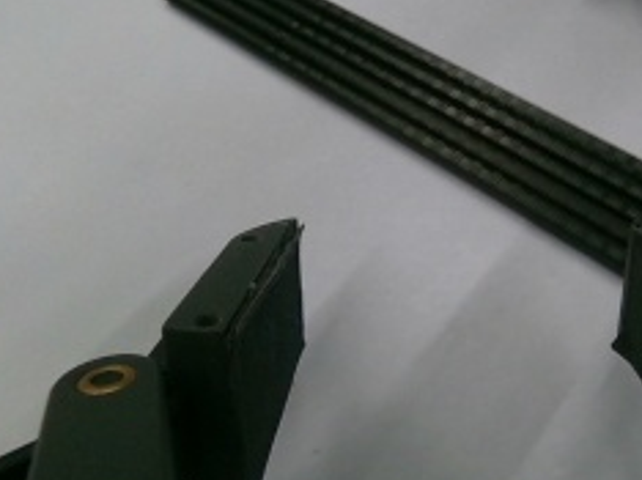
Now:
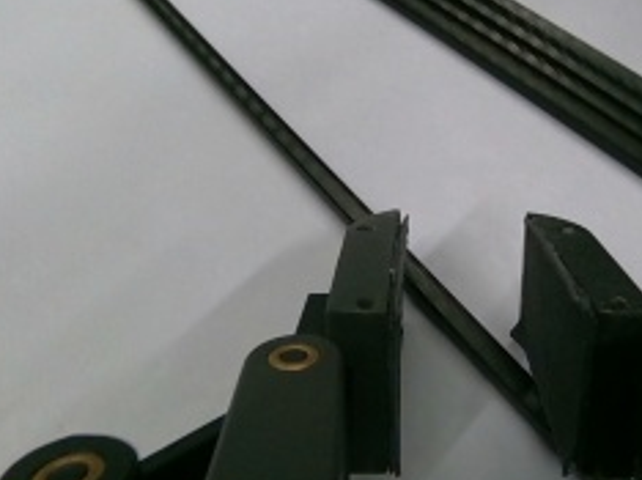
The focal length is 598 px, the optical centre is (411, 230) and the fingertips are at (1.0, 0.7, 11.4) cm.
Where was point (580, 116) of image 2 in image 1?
[520, 177]
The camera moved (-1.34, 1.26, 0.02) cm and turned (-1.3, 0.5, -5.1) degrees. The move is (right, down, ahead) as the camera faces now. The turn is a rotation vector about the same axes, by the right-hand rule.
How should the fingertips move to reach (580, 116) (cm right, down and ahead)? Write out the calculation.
Match in image 1: (520, 177)
Lens distortion: small
Corrected for the turn = (520, 177) rotated by (1.3, -0.5, 5.1) degrees = (520, 173)
Shift in x = 520 - 580 = -60 px
Pixels from centre = 520 - 411 = 109 px
Depth = (focal length × move right - pixels from centre × move ahead) / shift = (598 × (-1.34) - 109 × 0.02) / (-60) = (-801.32 - 2.18) / (-60) = -803.5 / (-60) = 13.4 cm
Right of the camera = (x - centre x) × depth / focal length = (580 - 411) × 13.4 / 598 = 3.8 cm
Down from the camera = (y - centre y) × depth / focal length = (116 - 230) × 13.4 / 598 = -2.6 cm
Offset = (right, down, depth) - fingertips = (3.8, -2.6, 13.4) - (1.0, 0.7, 11.4) = (2.8, -3.3, 2.0) cm
Is that point where the fingertips would close? no
